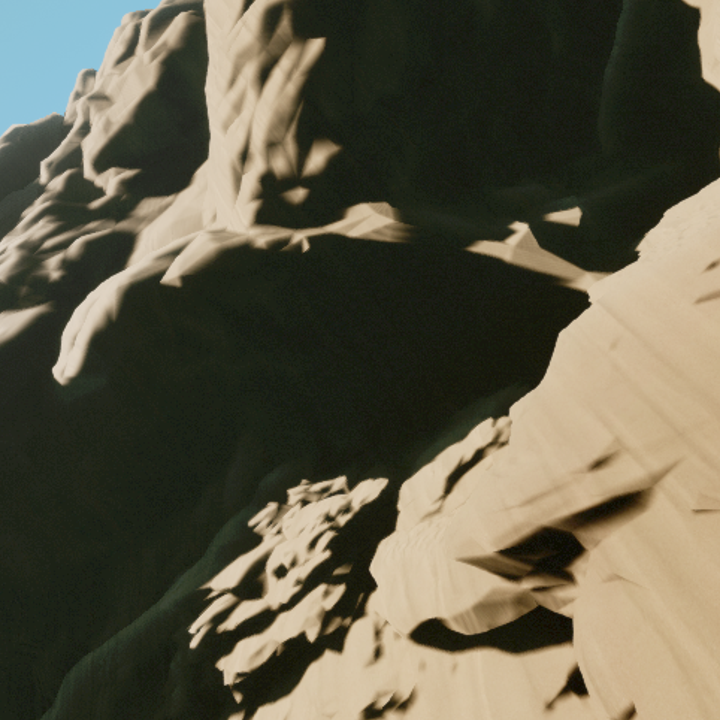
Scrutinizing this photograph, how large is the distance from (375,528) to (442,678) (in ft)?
18.3

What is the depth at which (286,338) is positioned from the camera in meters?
20.8

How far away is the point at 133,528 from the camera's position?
2288 centimetres

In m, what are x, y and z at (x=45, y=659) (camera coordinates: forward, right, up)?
(22.14, -14.53, -13.71)

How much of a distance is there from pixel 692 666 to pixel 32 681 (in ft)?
91.3

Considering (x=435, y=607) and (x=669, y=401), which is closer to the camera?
(x=669, y=401)

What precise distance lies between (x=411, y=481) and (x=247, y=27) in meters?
22.8

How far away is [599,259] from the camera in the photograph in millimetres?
16300

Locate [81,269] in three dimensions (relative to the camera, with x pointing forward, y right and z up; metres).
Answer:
(32.20, -19.68, 6.43)

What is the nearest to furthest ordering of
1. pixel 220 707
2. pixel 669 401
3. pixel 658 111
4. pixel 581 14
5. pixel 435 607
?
pixel 669 401 → pixel 435 607 → pixel 220 707 → pixel 658 111 → pixel 581 14

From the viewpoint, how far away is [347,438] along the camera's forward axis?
1951 cm

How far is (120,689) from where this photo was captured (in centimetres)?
1755

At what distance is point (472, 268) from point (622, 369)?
8.40m

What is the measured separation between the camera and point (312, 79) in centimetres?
2117

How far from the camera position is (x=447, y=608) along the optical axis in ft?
35.4

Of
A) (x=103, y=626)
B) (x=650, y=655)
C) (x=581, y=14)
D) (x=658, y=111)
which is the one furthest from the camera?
(x=581, y=14)

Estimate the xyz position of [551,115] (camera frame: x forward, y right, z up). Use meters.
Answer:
(22.12, 8.90, 11.44)

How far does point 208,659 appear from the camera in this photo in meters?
14.8

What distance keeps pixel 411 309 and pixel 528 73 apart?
1373 centimetres

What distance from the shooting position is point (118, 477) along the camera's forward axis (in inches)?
869

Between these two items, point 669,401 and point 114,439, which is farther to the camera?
point 114,439

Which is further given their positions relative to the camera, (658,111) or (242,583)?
(658,111)

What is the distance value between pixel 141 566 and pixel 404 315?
16.2 m
